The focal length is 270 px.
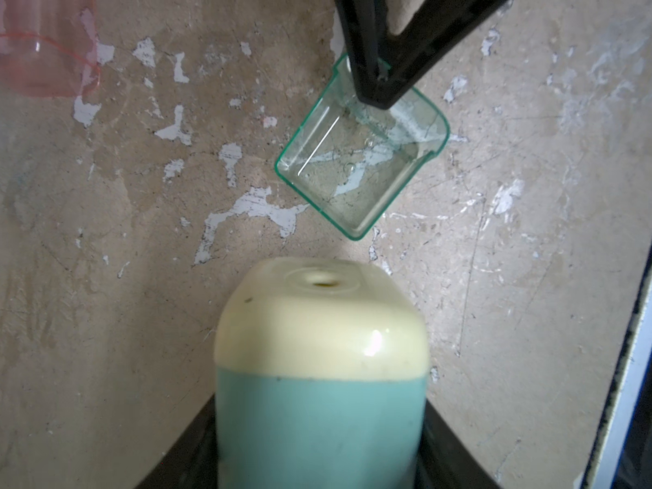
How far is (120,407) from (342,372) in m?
0.18

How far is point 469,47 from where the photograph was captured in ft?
0.46

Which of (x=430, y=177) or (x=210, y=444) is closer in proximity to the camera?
(x=210, y=444)

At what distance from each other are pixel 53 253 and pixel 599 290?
1.000 ft

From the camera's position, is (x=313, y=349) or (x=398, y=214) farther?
(x=398, y=214)

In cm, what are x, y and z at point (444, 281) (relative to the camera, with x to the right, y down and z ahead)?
(6.2, 1.8, 14.7)

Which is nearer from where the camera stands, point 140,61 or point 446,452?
point 446,452

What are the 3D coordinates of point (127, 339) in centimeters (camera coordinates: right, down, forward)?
(-11.9, 5.3, 16.2)

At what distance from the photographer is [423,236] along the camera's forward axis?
0.479 ft

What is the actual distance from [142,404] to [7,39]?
22.1 cm

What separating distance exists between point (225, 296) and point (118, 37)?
152 millimetres

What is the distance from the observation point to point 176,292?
158 millimetres

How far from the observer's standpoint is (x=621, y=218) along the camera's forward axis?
13.9cm

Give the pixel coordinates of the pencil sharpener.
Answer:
(320, 338)

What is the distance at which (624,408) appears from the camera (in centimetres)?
14.3

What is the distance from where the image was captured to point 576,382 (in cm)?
14.5

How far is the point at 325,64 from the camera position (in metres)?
0.14

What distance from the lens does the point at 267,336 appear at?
6.3 cm
